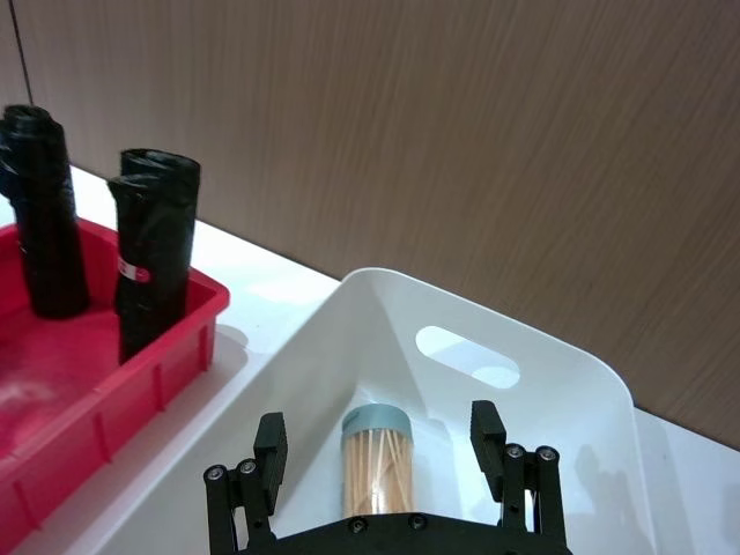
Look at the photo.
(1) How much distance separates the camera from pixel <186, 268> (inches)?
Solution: 12.4
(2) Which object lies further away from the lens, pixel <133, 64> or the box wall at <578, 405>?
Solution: pixel <133, 64>
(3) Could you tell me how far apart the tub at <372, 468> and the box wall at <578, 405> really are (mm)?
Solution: 148
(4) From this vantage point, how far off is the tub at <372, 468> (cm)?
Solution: 28.1
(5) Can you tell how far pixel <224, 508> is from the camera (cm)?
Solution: 12.6
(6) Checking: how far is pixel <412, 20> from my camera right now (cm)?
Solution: 36.0
